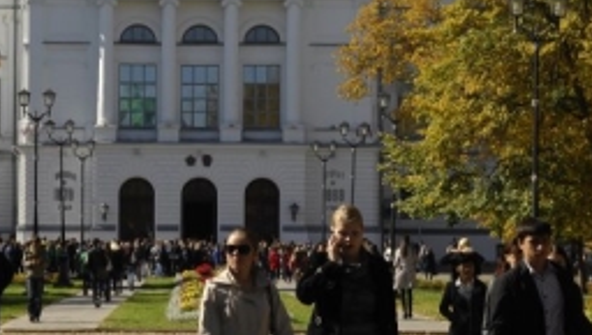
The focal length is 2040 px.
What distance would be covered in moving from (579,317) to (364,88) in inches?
1923

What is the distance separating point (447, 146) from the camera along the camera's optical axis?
48.8 meters

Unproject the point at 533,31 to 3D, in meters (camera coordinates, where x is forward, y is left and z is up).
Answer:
(45.15, -5.20, 3.00)

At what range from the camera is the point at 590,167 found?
151ft

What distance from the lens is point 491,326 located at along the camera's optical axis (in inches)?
467

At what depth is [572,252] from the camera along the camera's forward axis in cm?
6200

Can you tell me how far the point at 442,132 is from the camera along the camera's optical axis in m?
48.3

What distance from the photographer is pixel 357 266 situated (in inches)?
442

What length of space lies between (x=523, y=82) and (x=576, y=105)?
1.30m

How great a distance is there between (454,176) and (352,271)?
39.6 meters

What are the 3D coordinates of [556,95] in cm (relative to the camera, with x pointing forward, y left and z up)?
(4633, -585, 161)

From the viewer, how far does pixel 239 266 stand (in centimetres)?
1090

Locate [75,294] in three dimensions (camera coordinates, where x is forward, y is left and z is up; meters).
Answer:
(61.48, 6.66, -3.84)

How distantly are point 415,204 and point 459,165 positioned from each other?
2.53 metres

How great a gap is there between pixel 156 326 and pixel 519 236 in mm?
27789

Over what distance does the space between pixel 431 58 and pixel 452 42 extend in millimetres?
3881

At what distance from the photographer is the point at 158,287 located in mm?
69397

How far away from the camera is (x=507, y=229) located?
4822 centimetres
